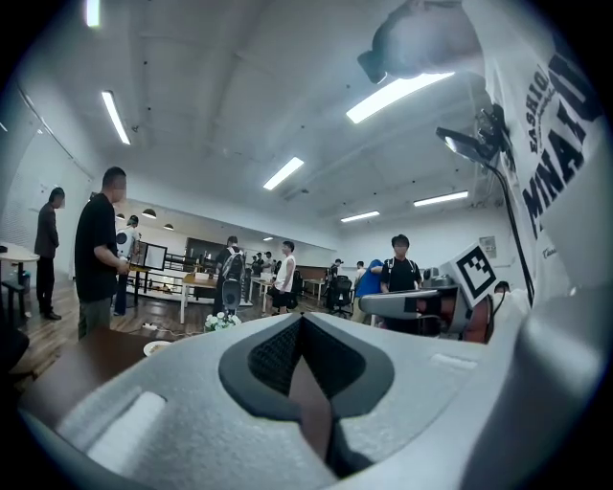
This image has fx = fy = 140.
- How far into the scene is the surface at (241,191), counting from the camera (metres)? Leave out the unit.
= 3.708
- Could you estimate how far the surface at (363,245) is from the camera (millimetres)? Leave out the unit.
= 5014
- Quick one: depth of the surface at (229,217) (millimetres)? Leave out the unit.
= 3473
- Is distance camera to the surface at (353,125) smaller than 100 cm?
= no
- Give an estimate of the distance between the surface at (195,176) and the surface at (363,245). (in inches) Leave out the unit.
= 219.2
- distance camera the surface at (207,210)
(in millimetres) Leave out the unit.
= 3127
